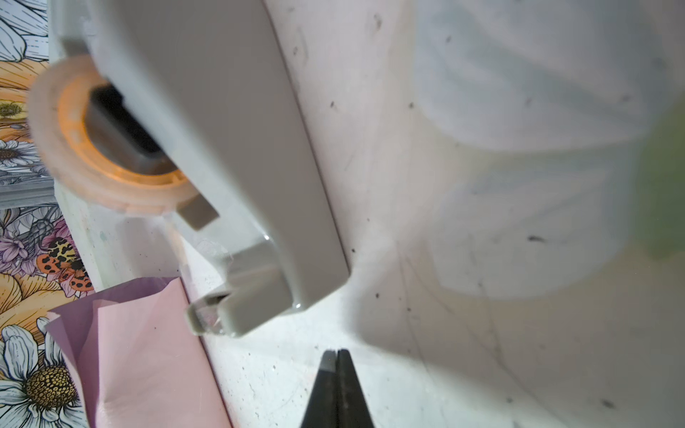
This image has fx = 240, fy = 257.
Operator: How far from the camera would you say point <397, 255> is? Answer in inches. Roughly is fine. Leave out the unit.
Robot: 3
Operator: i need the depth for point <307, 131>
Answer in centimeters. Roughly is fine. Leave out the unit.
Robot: 9
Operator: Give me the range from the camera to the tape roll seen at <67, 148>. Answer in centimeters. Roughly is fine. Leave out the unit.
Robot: 6
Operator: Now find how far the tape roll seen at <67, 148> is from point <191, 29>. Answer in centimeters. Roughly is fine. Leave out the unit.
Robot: 4
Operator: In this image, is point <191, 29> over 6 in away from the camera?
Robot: No.
